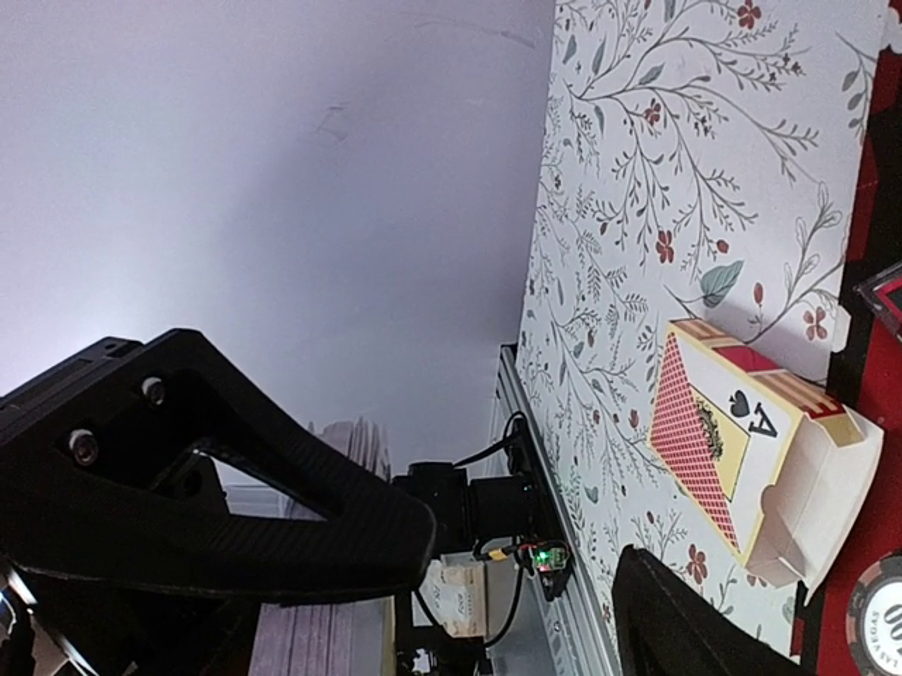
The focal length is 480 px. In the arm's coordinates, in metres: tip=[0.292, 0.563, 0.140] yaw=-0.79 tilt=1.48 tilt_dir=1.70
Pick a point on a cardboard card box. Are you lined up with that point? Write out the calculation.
Cardboard card box: at (771, 457)
Where the gripper would land if lowered vertically: (842, 508)
Gap right in the picture ≈ -0.019 m
Gap up in the picture ≈ 0.018 m
Picture right, in the arm's axes = (cos(yaw), sin(yaw)) = (cos(-0.79), sin(-0.79)) = (0.704, -0.710)
Picture up, in the arm's axes = (-sin(yaw), cos(yaw)) = (0.710, 0.704)
Move = gap right × picture right + gap up × picture up = -0.019 × (0.704, -0.710) + 0.018 × (0.710, 0.704) = (-0.001, 0.026) m
Target = tip + move = (0.292, 0.563) + (-0.001, 0.026) = (0.291, 0.589) m
Distance to move = √((-0.001)² + 0.026²) = 0.026 m
Lined up (within 0.02 m)? 0.026 ≥ 0.02, so no
